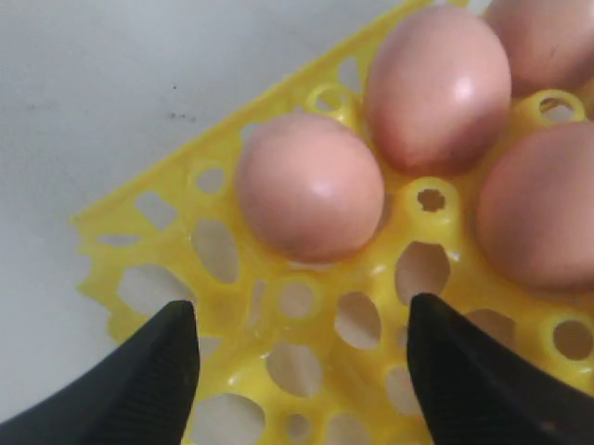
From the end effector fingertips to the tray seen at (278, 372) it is 0.05 m.
